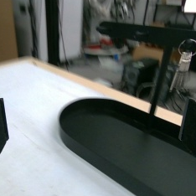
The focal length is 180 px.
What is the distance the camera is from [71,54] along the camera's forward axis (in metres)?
2.66

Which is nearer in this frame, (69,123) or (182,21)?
(69,123)

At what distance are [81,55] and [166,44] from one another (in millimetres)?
2661

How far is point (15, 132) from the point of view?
0.33 metres

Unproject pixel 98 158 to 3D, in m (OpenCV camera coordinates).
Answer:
(0.000, 0.089, 0.269)

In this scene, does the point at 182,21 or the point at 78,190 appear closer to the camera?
the point at 78,190

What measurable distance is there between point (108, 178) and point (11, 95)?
1.075 ft

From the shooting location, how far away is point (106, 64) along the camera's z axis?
2.75 metres

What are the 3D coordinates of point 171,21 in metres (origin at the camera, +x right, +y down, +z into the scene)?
(1.026, -1.092, 2.738)

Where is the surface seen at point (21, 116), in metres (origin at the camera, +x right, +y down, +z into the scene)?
(-0.165, 0.041, 0.373)

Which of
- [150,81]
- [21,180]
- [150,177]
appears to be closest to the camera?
[21,180]

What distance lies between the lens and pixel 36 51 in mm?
1826

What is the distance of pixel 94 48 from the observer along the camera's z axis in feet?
9.64

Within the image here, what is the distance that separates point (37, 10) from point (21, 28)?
460 millimetres

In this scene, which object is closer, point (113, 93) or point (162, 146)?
point (162, 146)

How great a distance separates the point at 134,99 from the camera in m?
0.52

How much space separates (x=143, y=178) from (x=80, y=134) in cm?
12.9

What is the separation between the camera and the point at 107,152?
31.0 centimetres

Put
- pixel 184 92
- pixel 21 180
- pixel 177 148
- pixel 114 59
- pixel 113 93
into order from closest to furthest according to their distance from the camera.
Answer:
pixel 21 180
pixel 177 148
pixel 113 93
pixel 184 92
pixel 114 59

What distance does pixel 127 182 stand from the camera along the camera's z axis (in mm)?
250

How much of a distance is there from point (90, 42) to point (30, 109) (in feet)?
8.97

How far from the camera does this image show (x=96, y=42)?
300.6cm

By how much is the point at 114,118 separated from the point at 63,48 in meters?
2.30
